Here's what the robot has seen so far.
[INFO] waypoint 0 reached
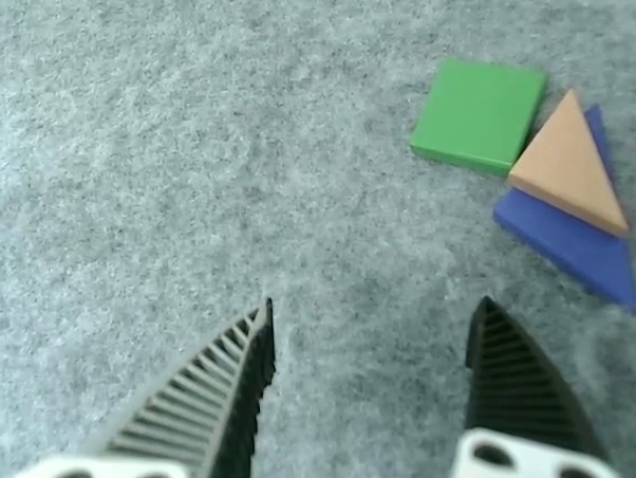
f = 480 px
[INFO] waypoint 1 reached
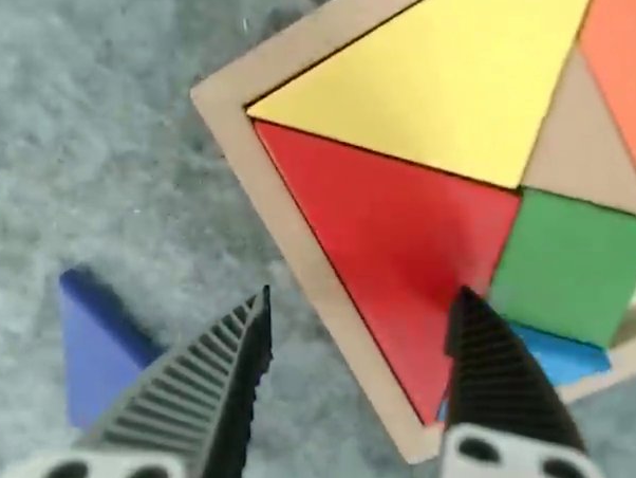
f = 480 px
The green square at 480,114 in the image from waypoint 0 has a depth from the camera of 16 centimeters.
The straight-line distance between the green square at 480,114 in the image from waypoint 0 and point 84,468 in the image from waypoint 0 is 15 centimeters.
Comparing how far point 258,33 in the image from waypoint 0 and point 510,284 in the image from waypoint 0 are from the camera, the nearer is point 510,284 in the image from waypoint 0.
